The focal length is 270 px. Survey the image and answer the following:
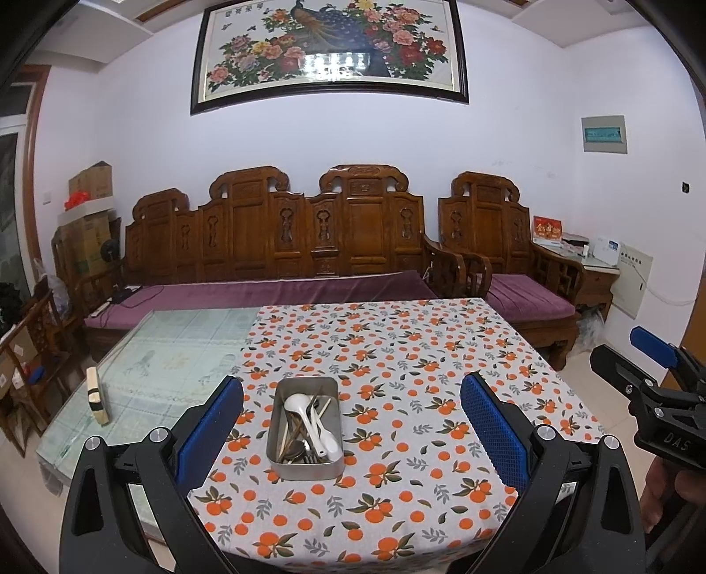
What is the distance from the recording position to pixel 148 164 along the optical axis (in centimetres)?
134.2

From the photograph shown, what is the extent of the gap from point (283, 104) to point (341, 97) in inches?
14.13

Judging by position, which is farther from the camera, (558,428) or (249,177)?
(249,177)

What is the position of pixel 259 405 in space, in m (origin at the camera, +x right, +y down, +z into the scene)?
(-0.197, 0.222, 0.520)

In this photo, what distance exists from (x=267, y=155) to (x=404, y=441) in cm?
161.7

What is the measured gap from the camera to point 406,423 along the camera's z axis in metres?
0.481

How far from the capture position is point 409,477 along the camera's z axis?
36.9 centimetres

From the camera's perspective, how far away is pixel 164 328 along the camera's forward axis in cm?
80.3

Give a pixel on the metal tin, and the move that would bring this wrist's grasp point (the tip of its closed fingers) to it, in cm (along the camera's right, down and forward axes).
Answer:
(305, 468), offset (-7.1, 21.7, 21.7)

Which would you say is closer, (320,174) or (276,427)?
(276,427)

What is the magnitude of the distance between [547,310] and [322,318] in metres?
1.074

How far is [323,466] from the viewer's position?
350 mm

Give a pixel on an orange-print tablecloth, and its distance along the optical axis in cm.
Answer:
[419, 397], 54.3 cm

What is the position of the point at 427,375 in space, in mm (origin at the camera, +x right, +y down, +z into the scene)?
(178, 176, 610)

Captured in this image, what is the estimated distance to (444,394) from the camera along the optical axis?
1.787 feet

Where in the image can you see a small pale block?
(97, 397)

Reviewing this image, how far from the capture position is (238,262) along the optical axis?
154.3 centimetres

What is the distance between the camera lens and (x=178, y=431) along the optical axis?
2.72 inches

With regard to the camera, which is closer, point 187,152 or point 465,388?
point 465,388

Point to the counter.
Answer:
(441, 348)

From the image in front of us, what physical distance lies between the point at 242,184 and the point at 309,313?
1.068 meters
